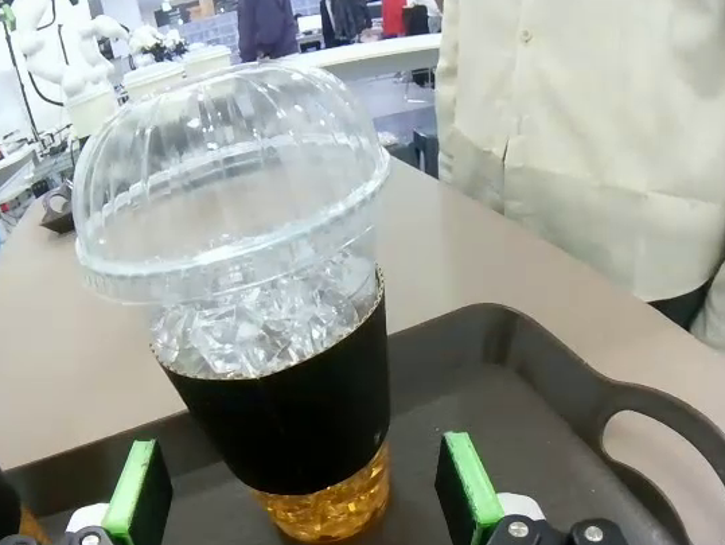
The camera sees the spot at pixel <46, 182> at a depth of 83.3 in.
As far as I can tell, the spot at pixel <49, 218> is 24.5 in from the camera.
The range from the camera to the spot at pixel <54, 478> is 8.3 in.
The range from the camera to the spot at pixel <431, 224> is 17.2 in.
Of the spot at pixel <635, 307> and the spot at pixel <649, 49>, the one nearer the lens is the spot at pixel <635, 307>.
